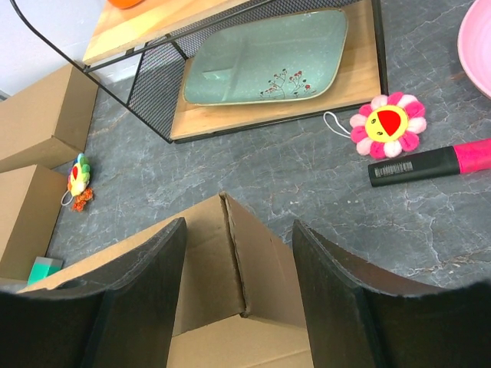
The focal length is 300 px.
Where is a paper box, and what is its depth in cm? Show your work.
Location: (33, 189)
Edges: (33, 165), (33, 264)
Size in pixels = 264 - 165 = 99 px
Physical size ≈ 15.8 cm
Depth = focal length · physical size / size in pixels = 300 · 15.8 / 99 = 47.9 cm
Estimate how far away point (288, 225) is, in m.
0.320
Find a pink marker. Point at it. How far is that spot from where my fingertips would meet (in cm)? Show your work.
Where the fingertips would meet: at (240, 226), depth ≈ 14.9 cm
Pink marker: at (468, 157), depth ≈ 25.3 cm
Ahead = object depth - fingertip depth = 25.3 - 14.9 = 10.4 cm
Right of the fingertips ≈ 19.3 cm
Down from the fingertips ≈ -4.4 cm
Distance = √(ahead² + right² + down²) = √(10.4² + 19.3² + (-4.4)²) = 22.4 cm
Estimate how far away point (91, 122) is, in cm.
58.2
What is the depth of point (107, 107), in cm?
57.7
